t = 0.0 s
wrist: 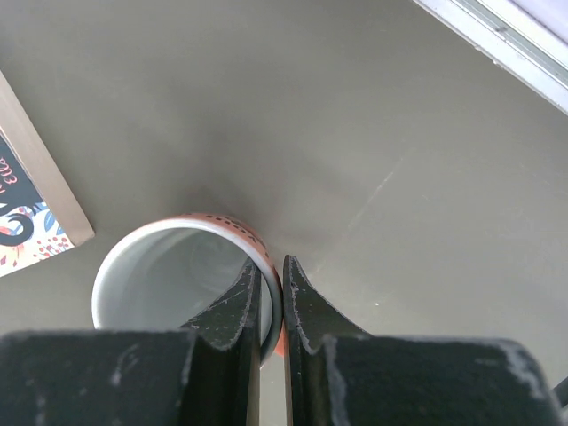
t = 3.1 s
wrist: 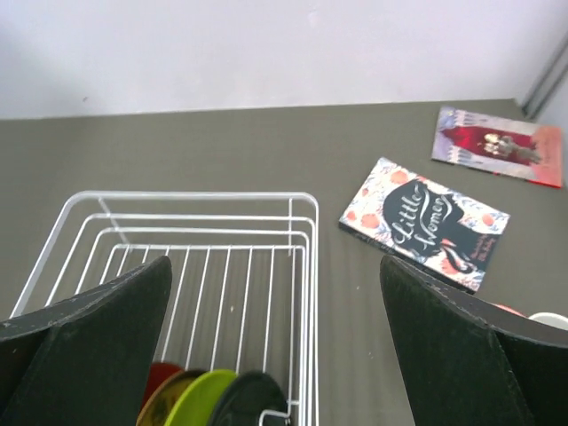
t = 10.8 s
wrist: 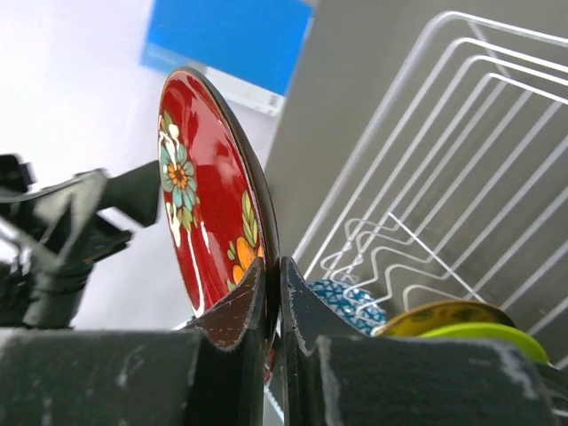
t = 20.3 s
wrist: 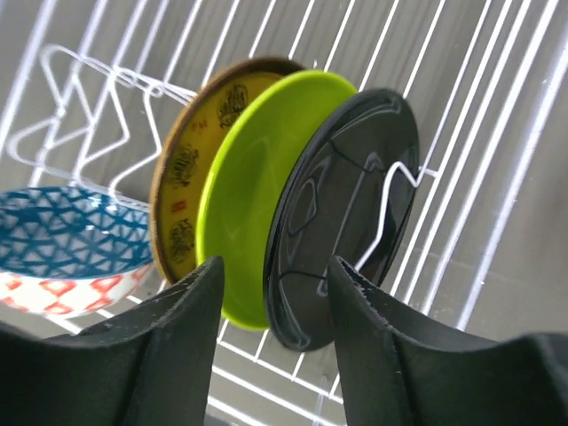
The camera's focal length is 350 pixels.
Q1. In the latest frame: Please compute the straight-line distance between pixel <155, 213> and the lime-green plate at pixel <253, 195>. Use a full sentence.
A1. The Euclidean distance from pixel <155, 213> to the lime-green plate at pixel <253, 195> measures 4.6 centimeters.

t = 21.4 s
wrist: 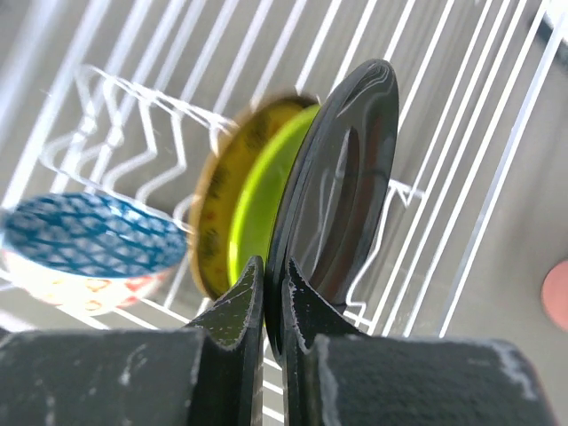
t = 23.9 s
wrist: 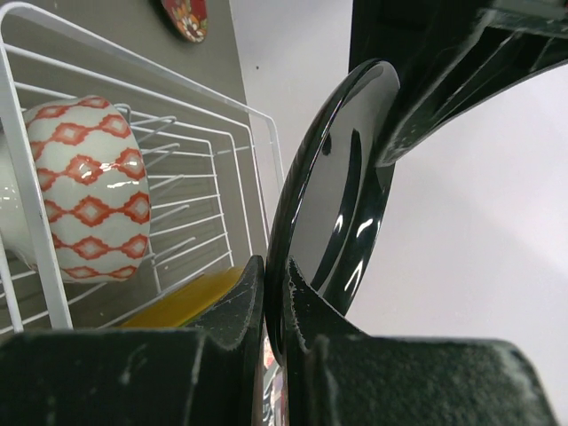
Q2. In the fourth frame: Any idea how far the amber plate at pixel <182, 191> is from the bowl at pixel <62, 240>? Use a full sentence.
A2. The actual distance between the amber plate at pixel <182, 191> and the bowl at pixel <62, 240> is close to 16.1 centimeters.

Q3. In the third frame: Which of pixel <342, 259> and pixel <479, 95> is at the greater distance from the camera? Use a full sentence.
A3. Of the two, pixel <342, 259> and pixel <479, 95>, the farther is pixel <342, 259>.

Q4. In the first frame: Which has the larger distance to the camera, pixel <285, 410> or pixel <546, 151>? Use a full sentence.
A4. In terms of distance to the camera, between pixel <285, 410> and pixel <546, 151> the larger belongs to pixel <546, 151>.

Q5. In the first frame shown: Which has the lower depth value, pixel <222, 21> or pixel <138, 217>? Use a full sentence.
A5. The nearer to the camera, of pixel <222, 21> and pixel <138, 217>, is pixel <222, 21>.

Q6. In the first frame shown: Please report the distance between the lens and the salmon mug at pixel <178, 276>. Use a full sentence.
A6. The distance from the camera to the salmon mug at pixel <178, 276> comes out to 17.8 centimeters.

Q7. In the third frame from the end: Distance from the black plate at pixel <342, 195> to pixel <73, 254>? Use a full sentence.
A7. As the crow flies, pixel <73, 254> to the black plate at pixel <342, 195> is 20.8 centimeters.

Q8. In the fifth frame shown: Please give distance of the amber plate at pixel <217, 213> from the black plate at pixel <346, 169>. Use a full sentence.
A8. The 3D distance between the amber plate at pixel <217, 213> and the black plate at pixel <346, 169> comes to 7.4 centimeters.

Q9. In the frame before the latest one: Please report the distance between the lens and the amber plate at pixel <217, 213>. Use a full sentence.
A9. By my estimate, the amber plate at pixel <217, 213> is 18.7 centimeters from the camera.

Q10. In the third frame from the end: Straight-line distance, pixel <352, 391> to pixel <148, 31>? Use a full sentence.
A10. The vector from pixel <352, 391> to pixel <148, 31> has a length of 33.0 centimeters.

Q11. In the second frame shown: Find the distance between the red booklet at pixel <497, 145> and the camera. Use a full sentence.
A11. The distance between the lens and the red booklet at pixel <497, 145> is 58.5 centimeters.

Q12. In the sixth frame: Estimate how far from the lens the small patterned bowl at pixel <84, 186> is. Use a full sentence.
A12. The small patterned bowl at pixel <84, 186> is at a depth of 16.7 centimeters.

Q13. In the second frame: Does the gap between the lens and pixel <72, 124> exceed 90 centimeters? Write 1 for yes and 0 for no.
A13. 0

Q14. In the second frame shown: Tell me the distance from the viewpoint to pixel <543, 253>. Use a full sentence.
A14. The distance from the camera to pixel <543, 253> is 47.7 centimeters.

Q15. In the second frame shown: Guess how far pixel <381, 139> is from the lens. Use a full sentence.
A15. Along the camera's viewing axis, pixel <381, 139> is 61.4 centimeters out.

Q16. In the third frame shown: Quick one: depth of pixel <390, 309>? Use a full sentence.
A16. In camera coordinates, pixel <390, 309> has a depth of 45.3 centimeters.

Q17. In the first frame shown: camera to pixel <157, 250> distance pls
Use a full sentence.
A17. The range from the camera to pixel <157, 250> is 15.6 centimeters.

